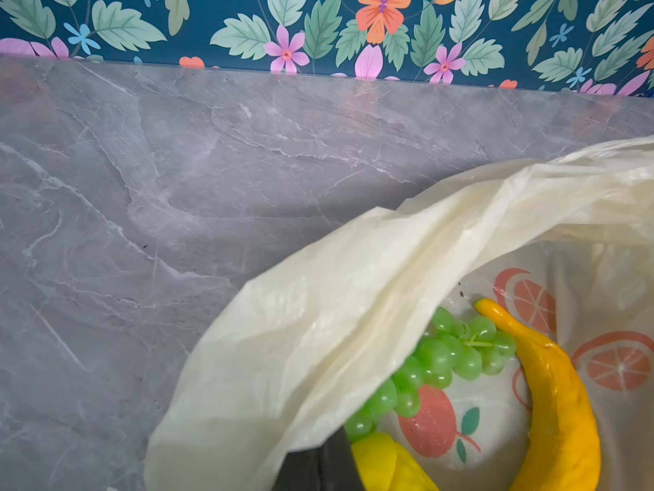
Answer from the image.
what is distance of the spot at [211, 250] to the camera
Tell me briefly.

The z-distance from the camera to the spot at [211, 250] is 226 millimeters.

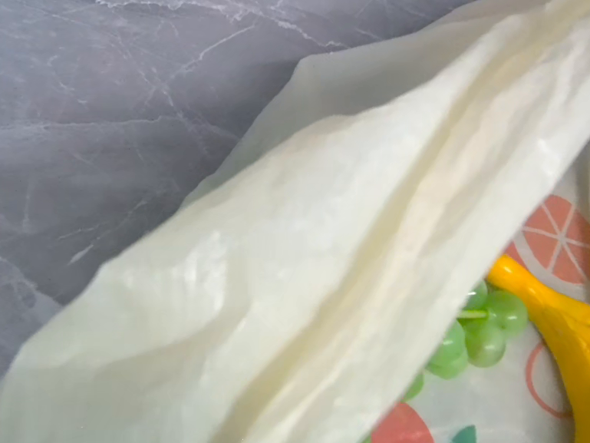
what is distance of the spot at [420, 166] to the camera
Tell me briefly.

The z-distance from the camera to the spot at [420, 166] is 94 millimeters.

